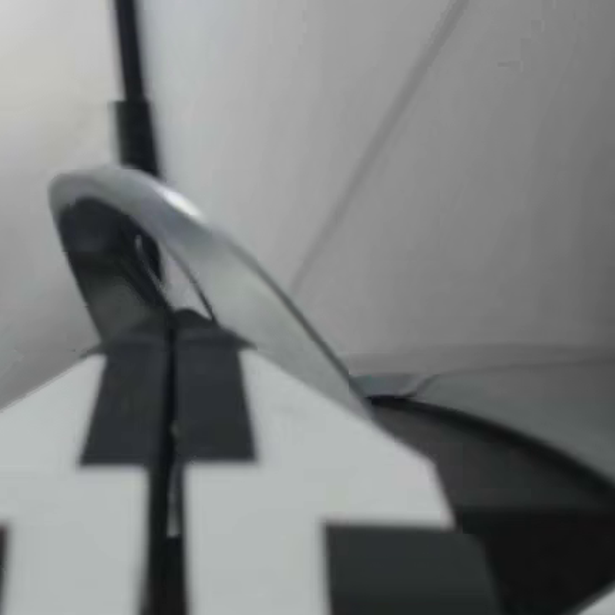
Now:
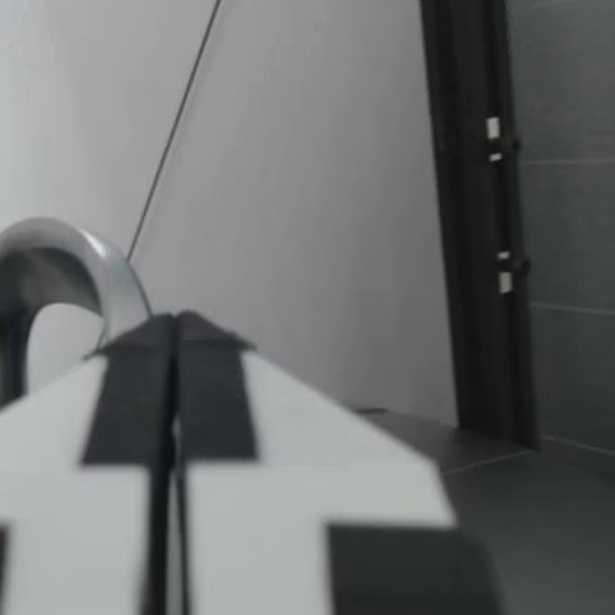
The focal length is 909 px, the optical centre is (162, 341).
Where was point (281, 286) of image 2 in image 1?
[530, 216]
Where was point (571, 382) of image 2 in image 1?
out of view
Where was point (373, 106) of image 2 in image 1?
out of view
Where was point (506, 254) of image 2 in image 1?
out of view
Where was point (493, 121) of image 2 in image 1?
out of view
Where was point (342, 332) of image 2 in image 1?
[603, 268]
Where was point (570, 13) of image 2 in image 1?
out of view
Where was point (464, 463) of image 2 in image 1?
out of view
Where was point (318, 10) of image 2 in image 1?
out of view
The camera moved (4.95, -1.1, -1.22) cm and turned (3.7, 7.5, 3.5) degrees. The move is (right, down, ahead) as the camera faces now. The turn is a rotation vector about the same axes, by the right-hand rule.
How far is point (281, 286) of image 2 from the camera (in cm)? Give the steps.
Same point in image 1: (530, 216)
Lens distortion: small
Corrected for the turn = (530, 216) rotated by (-3.7, -7.5, -3.5) degrees = (390, 262)
Shift in x = 390 - 281 = 109 px
Pixels from centre = 390 - 162 = 228 px
Depth = (focal length × move right - pixels from centre × move ahead) / shift = (909 × 4.95 - 228 × (-1.22)) / 109 = (4499.55 - (-278.16)) / 109 = 4777.71 / 109 = 43.8 cm
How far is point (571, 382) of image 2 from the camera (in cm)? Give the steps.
Same point in image 1: out of view, so can't triangulate
Estimated depth ≈ 31.3 cm
